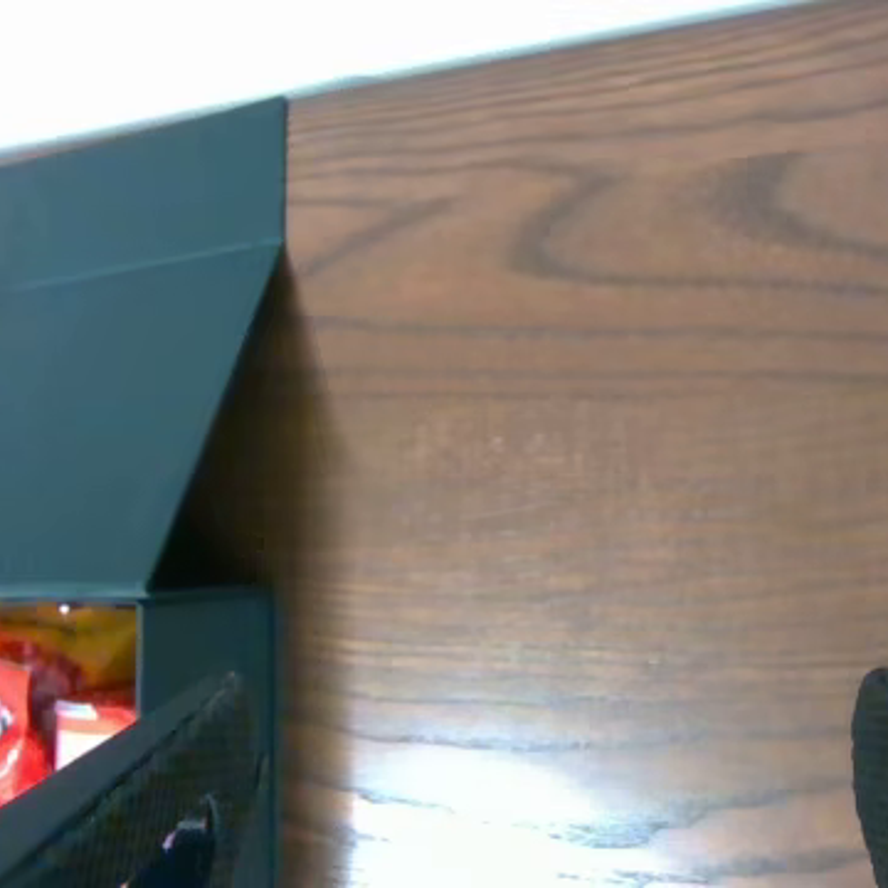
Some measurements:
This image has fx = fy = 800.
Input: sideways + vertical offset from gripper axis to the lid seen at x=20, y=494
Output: Left 22.8 cm, then down 9.4 cm
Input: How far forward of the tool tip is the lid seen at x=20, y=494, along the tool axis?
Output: Approximately 23.0 cm
